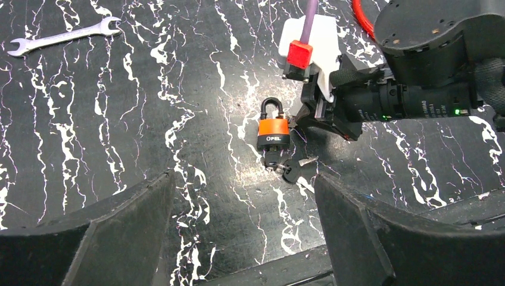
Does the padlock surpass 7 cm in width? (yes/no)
No.
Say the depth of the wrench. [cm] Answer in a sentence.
The range from the camera to the wrench is 43.2 cm.
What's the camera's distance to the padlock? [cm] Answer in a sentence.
Relative to the camera, the padlock sits at a depth of 36.0 cm.
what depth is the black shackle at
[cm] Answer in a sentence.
As far as I can tell, the black shackle is 39.2 cm from the camera.
